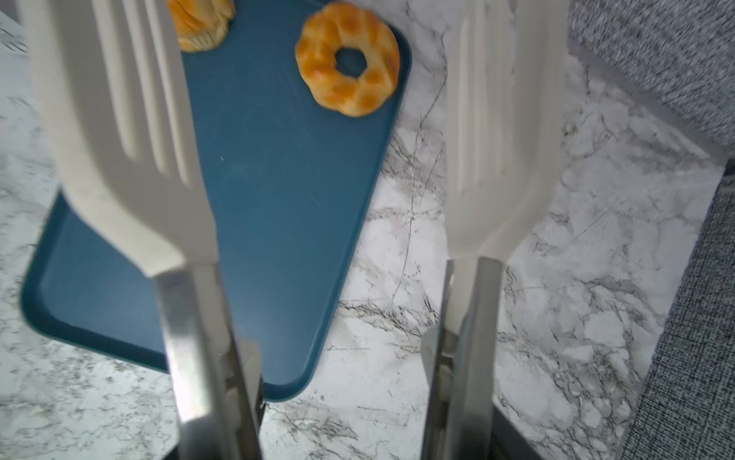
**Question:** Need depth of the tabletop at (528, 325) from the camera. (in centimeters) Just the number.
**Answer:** 33.4

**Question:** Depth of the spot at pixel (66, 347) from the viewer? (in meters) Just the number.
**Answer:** 0.248

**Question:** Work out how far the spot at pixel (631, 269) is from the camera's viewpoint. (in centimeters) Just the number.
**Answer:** 36.0

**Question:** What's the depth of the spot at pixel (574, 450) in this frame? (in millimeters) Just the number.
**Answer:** 344

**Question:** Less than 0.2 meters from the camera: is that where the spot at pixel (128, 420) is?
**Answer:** no

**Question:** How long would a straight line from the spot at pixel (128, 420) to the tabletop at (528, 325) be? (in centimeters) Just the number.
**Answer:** 42.2

